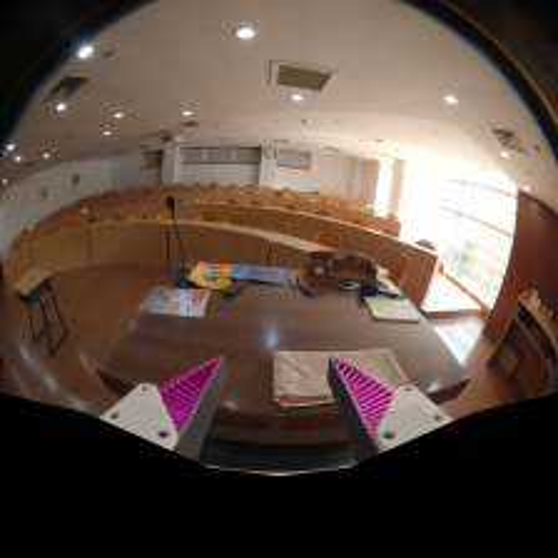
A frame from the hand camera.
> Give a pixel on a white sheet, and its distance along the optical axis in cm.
column 394, row 310, 89.3 centimeters
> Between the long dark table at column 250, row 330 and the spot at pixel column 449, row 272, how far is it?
525.0 centimeters
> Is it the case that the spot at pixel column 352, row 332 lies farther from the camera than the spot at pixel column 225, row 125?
no
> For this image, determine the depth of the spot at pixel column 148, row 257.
299.2 centimeters
